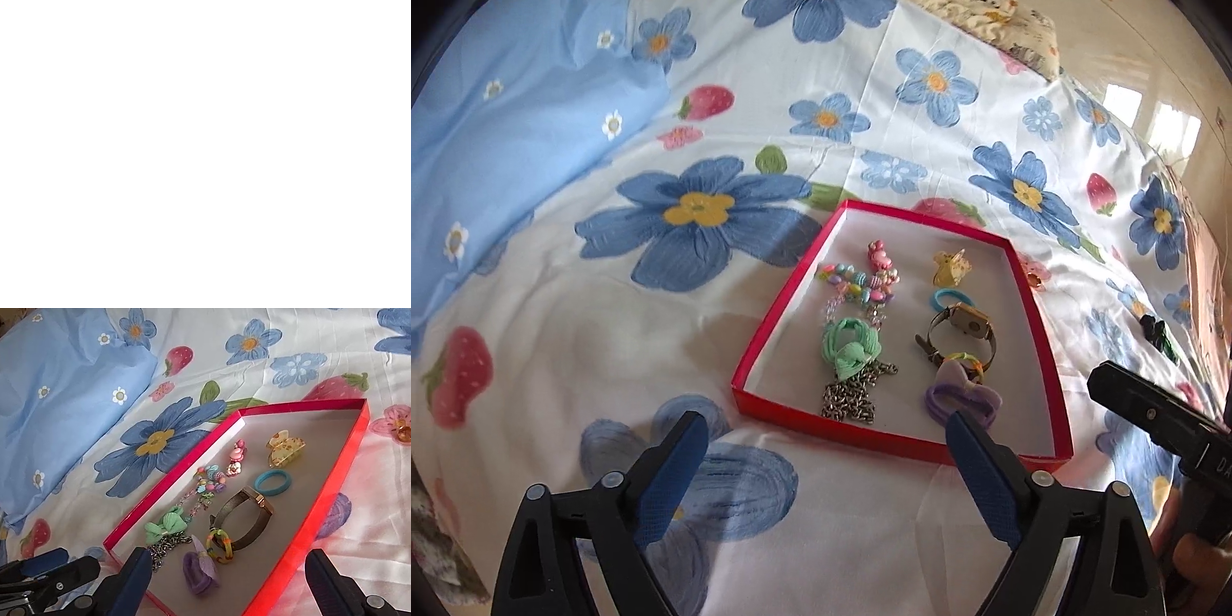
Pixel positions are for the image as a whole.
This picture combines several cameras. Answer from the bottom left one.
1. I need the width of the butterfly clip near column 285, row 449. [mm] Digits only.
34
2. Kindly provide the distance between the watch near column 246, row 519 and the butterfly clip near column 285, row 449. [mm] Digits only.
87
